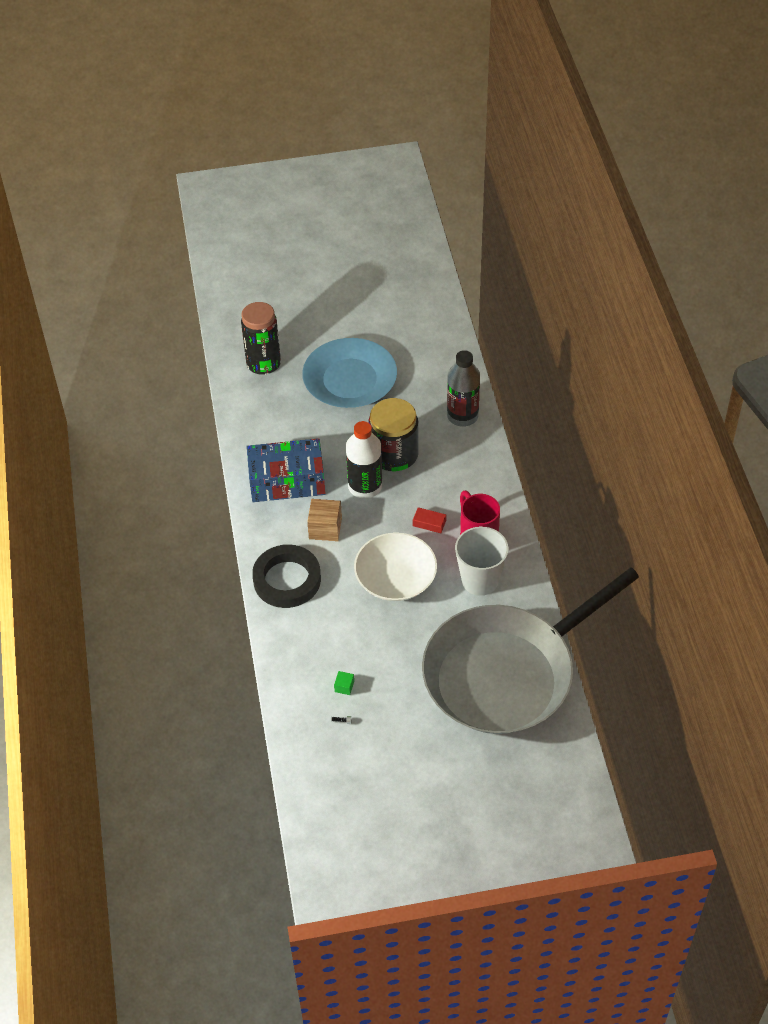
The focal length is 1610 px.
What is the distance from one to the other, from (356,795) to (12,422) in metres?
0.94

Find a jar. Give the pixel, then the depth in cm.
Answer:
[395, 433], 278.8 cm

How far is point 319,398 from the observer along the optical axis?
2.95 m

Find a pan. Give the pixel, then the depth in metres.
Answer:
[505,663], 2.616 metres

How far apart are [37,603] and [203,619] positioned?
78.1 centimetres

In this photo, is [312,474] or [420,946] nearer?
[420,946]

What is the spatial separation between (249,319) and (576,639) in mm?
984

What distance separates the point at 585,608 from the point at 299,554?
49.2 centimetres

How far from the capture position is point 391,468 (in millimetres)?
2858

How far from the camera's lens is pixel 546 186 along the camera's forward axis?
2.97 metres

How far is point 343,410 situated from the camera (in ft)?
9.72

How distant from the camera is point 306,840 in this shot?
2436 millimetres

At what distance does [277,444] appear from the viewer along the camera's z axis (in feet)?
9.29

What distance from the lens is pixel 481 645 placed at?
2638mm

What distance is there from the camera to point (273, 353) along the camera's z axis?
298.1cm

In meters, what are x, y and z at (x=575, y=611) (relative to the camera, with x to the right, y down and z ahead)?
(0.311, 0.161, 2.618)

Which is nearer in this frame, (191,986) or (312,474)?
(312,474)

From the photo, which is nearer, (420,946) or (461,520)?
(420,946)

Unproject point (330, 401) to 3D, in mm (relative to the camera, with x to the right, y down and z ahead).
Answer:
(-98, -202, 2954)
